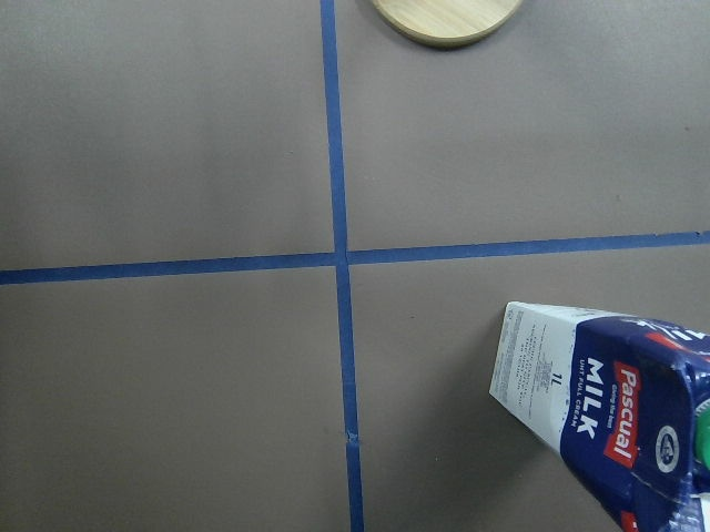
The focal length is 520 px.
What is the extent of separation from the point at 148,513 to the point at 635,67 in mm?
481

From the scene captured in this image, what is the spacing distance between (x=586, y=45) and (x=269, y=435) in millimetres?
363

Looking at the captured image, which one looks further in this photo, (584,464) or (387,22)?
(387,22)

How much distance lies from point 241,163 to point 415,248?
13.9 centimetres

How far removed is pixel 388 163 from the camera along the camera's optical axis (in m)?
0.370

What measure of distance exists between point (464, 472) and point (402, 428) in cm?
5.7

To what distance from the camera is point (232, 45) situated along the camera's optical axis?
1.192 ft

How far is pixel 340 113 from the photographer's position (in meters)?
0.368

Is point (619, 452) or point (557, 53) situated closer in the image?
point (619, 452)

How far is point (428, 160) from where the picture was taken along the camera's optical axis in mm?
371

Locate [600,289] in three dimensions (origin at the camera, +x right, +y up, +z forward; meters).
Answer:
(0.180, -0.015, 0.379)

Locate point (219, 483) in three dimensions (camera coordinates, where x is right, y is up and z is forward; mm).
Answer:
(-100, -157, 377)

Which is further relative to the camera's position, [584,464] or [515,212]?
[515,212]

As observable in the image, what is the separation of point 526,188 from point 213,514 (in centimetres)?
33.0

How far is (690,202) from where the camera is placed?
377 mm

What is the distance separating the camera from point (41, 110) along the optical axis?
1.187ft

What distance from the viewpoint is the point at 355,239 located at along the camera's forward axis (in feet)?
1.221

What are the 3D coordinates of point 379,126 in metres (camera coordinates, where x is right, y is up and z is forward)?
(0.017, 0.102, 0.369)

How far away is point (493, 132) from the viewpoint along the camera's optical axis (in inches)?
14.62

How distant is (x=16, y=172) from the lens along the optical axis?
1.192 feet

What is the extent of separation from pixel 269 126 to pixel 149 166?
3.52 inches
